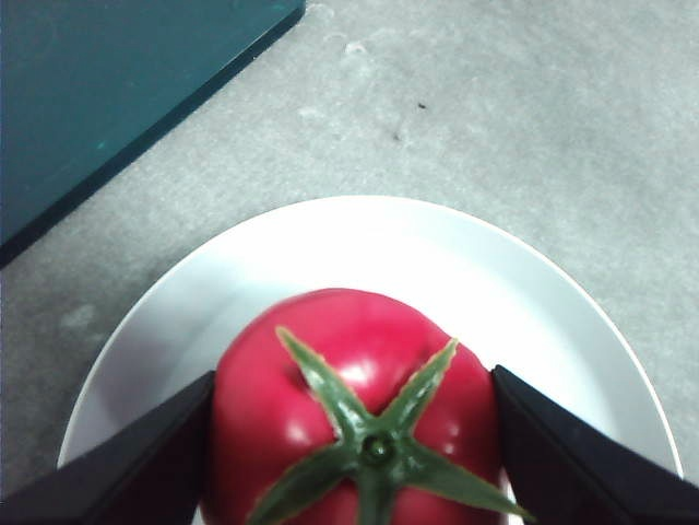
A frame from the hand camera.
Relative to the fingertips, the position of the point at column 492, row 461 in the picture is lower.
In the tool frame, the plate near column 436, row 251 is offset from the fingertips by 1.2 in right, 0.2 in up and 3.2 in forward.
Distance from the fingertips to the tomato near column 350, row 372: 0.3 in.
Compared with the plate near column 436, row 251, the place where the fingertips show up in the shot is lower.
